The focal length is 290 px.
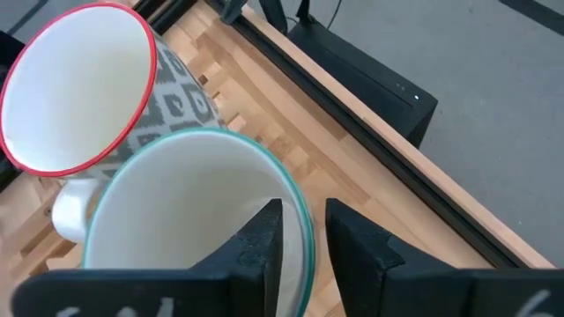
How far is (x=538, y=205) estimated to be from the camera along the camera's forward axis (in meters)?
0.94

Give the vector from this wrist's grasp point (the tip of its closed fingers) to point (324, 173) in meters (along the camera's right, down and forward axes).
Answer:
(0.047, -0.002, 0.254)

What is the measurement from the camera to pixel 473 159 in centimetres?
102.2

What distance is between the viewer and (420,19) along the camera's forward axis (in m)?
1.19

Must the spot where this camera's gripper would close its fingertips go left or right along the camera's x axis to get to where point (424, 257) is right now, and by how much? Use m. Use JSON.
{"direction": "right", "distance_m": 0.022}

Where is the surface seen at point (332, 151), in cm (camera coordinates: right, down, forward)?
(6.8, -1.3, 36.5)

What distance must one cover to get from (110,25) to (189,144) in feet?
0.26

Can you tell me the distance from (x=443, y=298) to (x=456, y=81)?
129.4 centimetres

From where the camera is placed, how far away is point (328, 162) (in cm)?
36.4

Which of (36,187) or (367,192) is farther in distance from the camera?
(36,187)

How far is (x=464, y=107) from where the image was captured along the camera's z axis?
3.510 ft

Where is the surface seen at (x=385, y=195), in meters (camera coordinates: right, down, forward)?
(0.125, 0.041, 0.334)

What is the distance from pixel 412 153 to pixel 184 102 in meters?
0.28

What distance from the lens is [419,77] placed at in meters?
1.14

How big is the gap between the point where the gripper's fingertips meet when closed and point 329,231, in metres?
0.01

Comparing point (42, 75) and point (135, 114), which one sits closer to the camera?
point (135, 114)

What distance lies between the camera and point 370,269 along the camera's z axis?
0.07 metres

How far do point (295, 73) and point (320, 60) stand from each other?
0.42 metres

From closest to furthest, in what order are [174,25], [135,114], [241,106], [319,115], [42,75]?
[135,114], [42,75], [319,115], [241,106], [174,25]

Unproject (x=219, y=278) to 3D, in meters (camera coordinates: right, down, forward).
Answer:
(-0.007, 0.014, 0.035)

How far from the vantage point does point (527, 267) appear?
274 millimetres

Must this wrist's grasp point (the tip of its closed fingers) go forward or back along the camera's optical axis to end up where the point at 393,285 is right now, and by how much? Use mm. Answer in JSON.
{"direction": "back", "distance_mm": 53}

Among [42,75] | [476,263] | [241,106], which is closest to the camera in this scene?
[42,75]

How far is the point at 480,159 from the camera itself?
40.00 inches

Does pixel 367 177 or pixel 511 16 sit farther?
pixel 511 16

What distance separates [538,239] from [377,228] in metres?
1.20

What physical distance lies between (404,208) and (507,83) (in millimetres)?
1074
